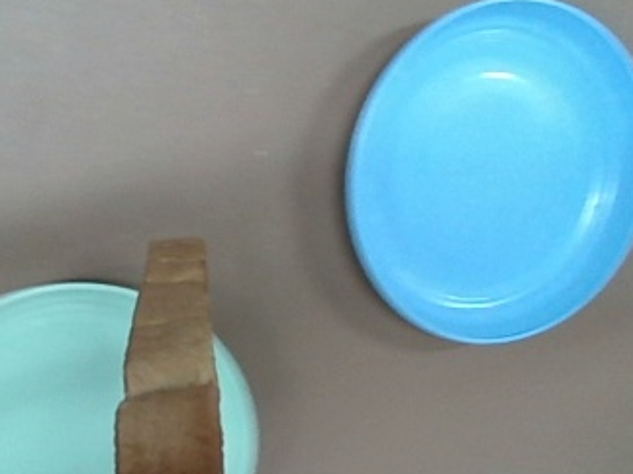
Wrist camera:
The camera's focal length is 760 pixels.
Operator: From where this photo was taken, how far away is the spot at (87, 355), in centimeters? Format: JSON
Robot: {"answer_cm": 40.4}
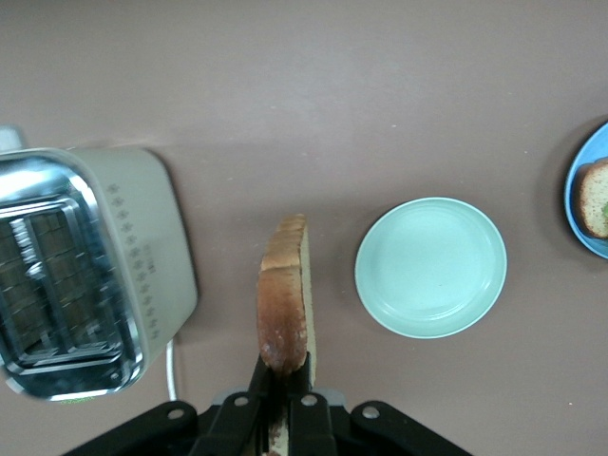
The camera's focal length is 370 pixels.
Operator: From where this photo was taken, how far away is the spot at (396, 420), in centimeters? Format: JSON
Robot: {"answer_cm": 10.5}
